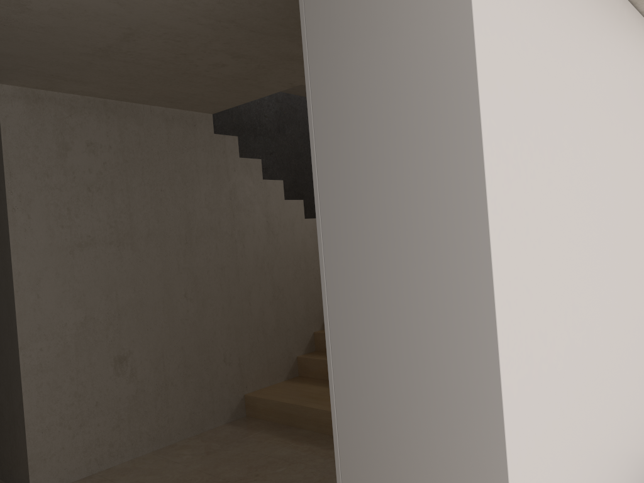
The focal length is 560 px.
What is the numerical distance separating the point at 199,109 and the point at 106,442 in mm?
2499

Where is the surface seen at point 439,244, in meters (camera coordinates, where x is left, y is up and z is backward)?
(-0.33, -0.01, -1.55)

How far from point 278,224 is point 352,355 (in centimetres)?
333

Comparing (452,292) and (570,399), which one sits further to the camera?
(570,399)

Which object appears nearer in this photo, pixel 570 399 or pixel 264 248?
pixel 570 399

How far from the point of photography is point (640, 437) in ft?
8.15

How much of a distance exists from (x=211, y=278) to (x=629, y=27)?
323cm

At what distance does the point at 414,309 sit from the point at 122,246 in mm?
2817

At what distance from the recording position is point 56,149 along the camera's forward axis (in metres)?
3.58

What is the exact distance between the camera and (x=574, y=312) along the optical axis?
1.91 m

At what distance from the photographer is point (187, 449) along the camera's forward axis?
3954mm

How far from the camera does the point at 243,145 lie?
19.1 feet

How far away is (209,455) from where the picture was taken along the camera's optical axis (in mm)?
3809

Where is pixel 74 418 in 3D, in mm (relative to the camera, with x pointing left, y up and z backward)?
(1585, -1134, -3573)

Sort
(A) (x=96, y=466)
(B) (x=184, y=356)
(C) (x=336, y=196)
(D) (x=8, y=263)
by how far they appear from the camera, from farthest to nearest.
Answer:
(B) (x=184, y=356)
(A) (x=96, y=466)
(D) (x=8, y=263)
(C) (x=336, y=196)

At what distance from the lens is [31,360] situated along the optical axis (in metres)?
3.40

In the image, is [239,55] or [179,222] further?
[179,222]

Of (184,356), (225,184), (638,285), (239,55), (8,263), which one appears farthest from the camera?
(225,184)

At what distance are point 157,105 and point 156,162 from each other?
1.39ft

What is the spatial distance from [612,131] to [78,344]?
10.8 ft

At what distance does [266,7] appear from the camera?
2.57 meters

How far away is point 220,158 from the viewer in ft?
15.0

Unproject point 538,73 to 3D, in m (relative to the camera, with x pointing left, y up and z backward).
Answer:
(-0.69, 0.54, -1.78)
